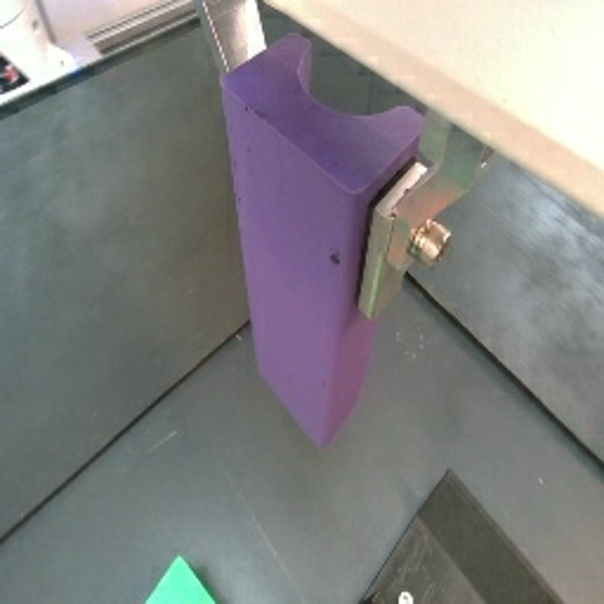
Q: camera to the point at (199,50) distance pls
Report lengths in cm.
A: Its depth is about 33.9 centimetres.
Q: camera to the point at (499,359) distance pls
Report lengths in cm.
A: Its depth is about 36.1 centimetres.
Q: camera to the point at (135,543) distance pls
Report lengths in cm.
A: Its depth is about 29.2 centimetres.
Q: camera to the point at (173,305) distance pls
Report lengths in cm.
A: Its depth is about 34.1 centimetres.
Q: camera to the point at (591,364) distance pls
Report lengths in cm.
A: Its depth is about 32.5 centimetres.
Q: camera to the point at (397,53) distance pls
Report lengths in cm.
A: Its depth is about 7.2 centimetres.
